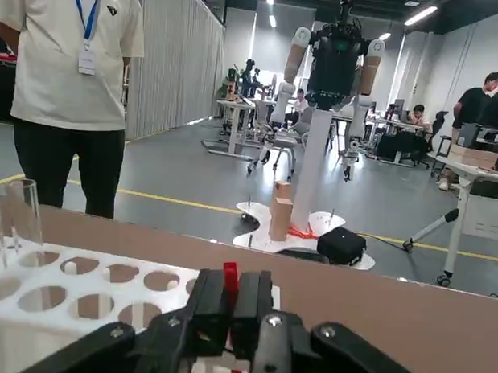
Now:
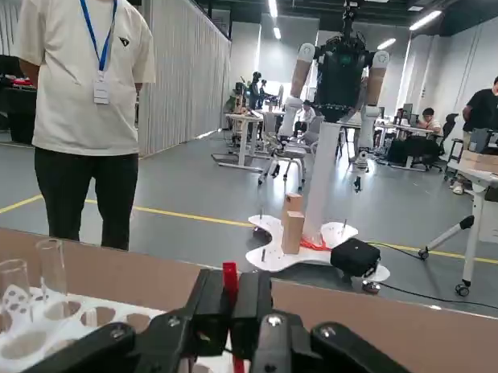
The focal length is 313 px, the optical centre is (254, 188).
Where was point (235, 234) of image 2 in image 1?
[222, 220]
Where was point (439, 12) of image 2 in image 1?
[435, 8]
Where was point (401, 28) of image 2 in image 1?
[396, 23]
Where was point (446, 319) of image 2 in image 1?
[434, 294]
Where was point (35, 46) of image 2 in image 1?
[16, 8]
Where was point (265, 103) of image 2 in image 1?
[257, 92]
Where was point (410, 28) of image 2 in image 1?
[405, 23]
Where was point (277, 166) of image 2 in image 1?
[268, 152]
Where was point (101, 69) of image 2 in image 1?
[87, 37]
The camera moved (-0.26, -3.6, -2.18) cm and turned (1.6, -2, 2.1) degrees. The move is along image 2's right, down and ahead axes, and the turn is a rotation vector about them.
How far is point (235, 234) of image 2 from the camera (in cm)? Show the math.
Match in image 1: (222, 220)
Lens distortion: small
Corrected for the turn = (222, 220) rotated by (-1.6, 2, -2.1) degrees = (234, 230)
Disparity in y = 230 - 234 = -4 px, too small to triangulate
Estimated depth ≈ 239.1 cm
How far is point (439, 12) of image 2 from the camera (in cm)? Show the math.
Match in image 1: (435, 8)
Lens distortion: small
Corrected for the turn = (435, 8) rotated by (-1.6, 2, -2.1) degrees = (440, 9)
Disparity in y = 9 - 12 = -3 px, too small to triangulate
Estimated depth ≈ 586.2 cm
